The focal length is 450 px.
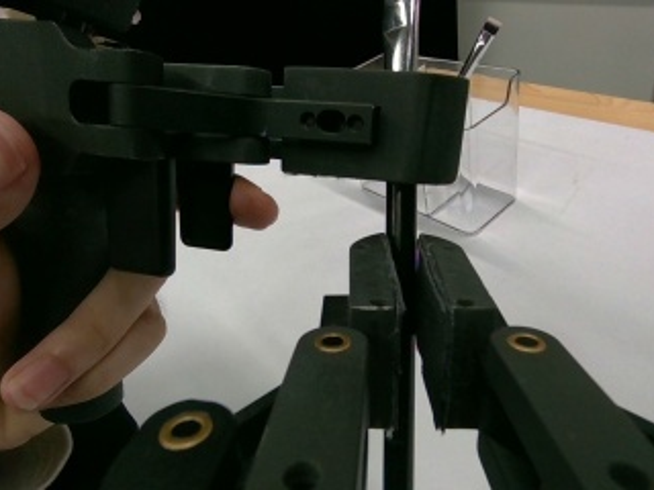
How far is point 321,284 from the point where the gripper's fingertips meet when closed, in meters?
0.212

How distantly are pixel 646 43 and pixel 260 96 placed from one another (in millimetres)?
1482

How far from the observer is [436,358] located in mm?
78

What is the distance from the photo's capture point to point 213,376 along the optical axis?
28.3cm

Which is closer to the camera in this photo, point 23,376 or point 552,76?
point 23,376

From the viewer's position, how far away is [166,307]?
1.134 feet

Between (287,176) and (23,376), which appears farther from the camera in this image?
(287,176)

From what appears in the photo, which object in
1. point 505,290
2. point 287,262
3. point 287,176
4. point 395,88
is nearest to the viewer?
point 395,88

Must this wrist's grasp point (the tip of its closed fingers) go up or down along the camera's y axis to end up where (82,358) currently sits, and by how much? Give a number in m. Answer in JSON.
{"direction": "down", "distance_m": 0.028}

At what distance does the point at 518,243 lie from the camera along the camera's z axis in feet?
0.987

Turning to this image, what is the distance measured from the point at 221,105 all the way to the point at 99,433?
23.8 centimetres

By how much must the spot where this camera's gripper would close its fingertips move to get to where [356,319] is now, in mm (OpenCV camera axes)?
(-13, 6, -38)

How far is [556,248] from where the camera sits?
0.949ft

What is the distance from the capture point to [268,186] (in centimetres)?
45.0

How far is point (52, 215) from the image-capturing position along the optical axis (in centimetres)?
13.5

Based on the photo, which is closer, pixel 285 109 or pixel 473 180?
pixel 285 109

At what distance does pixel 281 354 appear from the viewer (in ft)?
0.927

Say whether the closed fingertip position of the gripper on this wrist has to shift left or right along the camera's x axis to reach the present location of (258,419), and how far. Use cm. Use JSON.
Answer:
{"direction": "left", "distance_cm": 2.8}

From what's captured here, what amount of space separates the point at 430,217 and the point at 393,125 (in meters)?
0.258

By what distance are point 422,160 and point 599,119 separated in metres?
0.433

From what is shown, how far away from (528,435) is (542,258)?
26.1 centimetres

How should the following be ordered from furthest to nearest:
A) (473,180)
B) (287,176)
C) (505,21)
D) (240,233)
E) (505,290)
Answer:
1. (505,21)
2. (287,176)
3. (240,233)
4. (473,180)
5. (505,290)

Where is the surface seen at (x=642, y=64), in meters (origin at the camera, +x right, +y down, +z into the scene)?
(0.903, -0.518, 1.189)

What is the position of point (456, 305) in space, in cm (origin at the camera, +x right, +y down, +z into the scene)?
(2.1, 1.0, 7.2)

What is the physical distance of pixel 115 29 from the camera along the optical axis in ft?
0.504

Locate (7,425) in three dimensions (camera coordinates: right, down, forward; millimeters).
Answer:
(-105, 60, 155)
